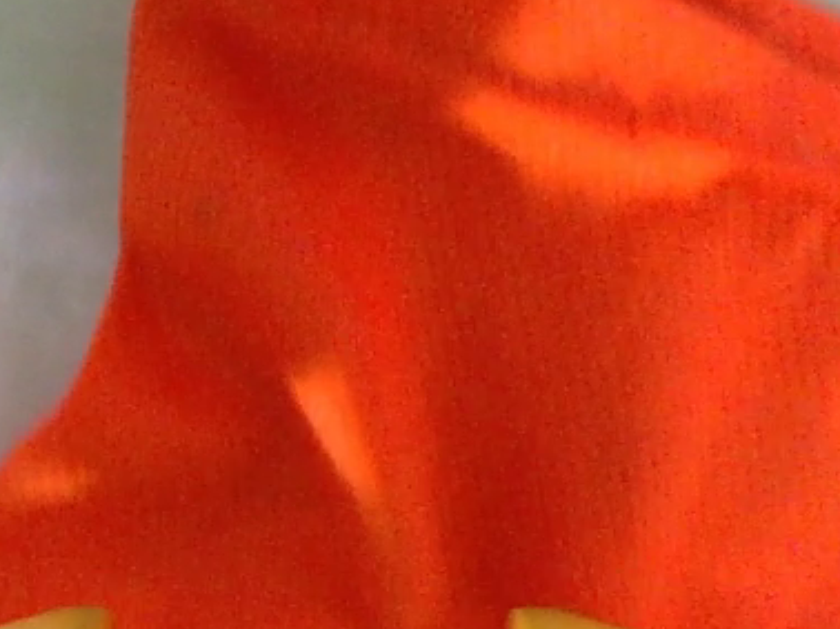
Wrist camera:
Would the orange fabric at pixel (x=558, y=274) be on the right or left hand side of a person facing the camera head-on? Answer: Left.
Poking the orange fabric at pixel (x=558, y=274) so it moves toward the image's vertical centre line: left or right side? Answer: Right.
